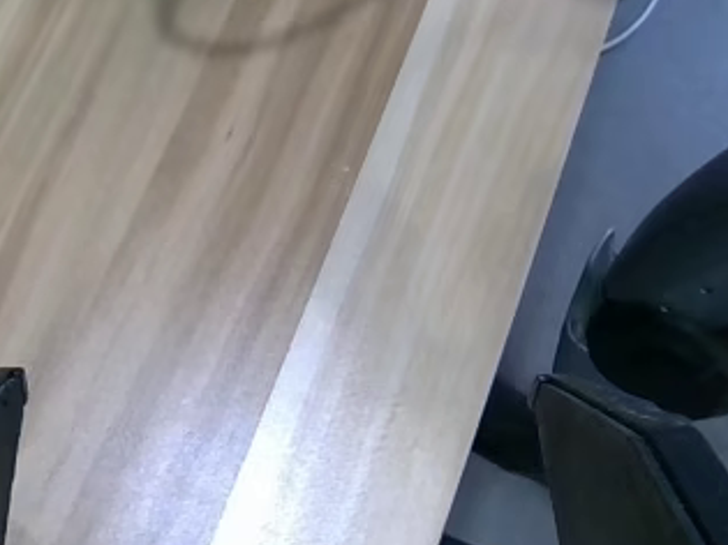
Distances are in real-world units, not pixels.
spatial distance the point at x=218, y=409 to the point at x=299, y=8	0.130 m
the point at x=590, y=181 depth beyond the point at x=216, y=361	0.719 m
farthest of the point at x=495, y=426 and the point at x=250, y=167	the point at x=495, y=426
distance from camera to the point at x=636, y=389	0.518 m
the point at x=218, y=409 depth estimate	0.237 m
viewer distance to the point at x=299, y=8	0.290 m
